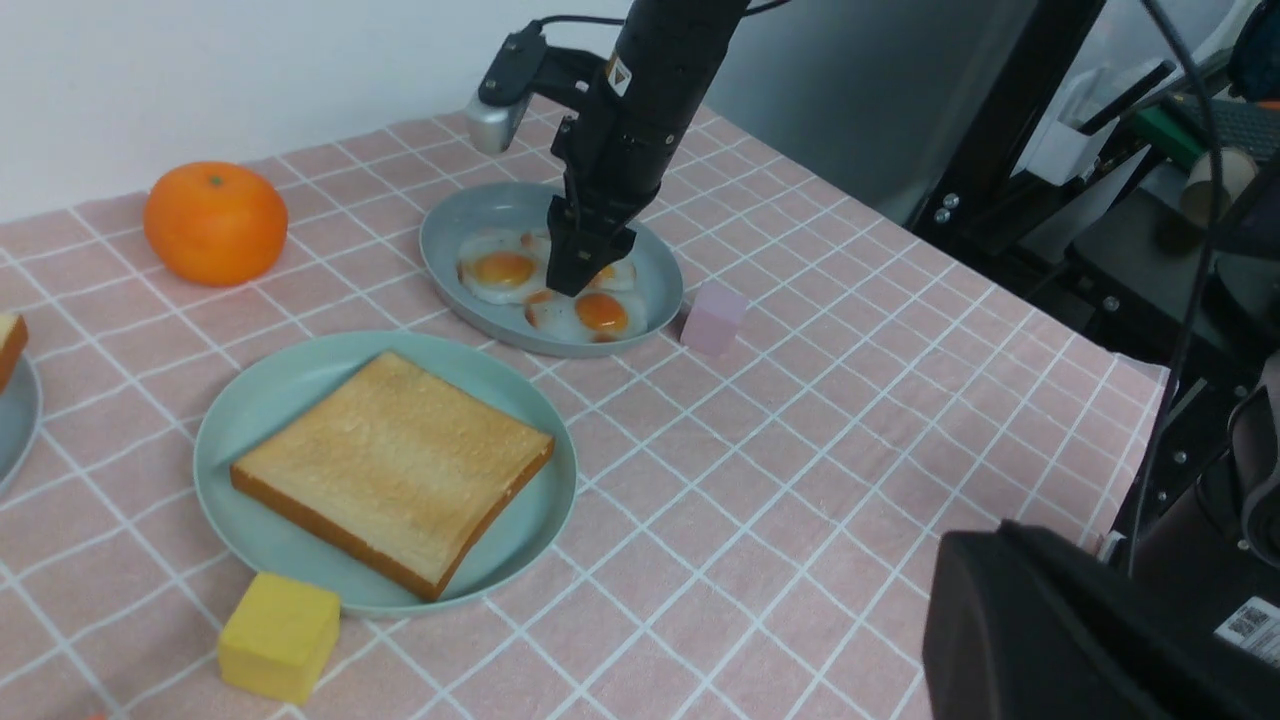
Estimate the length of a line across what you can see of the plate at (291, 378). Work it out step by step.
Real size ≈ 19.6 cm
Endpoints: (221, 394), (550, 544)
Size in the image = √((550 - 221)² + (544 - 394)²) = 362 px
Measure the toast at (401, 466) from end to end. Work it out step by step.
Real size ≈ 11.5 cm
Endpoints: (307, 411), (492, 520)
Size in the image = √((492 - 307)² + (520 - 411)²) = 215 px
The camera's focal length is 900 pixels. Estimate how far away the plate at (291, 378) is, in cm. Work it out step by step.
Distance = focal length · real size / size in the image = 900 · 19.6 / 362 = 48.7 cm
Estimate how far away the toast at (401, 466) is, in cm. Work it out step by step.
Distance = focal length · real size / size in the image = 900 · 11.5 / 215 = 48.1 cm
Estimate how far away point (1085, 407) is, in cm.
76.1
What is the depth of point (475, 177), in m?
0.760
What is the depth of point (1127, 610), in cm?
9.3
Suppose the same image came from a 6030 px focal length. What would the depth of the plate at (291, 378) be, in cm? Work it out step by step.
Distance = focal length · real size / size in the image = 6030 · 19.6 / 362 = 326.5 cm
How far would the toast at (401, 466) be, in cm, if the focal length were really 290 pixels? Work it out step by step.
Distance = focal length · real size / size in the image = 290 · 11.5 / 215 = 15.5 cm
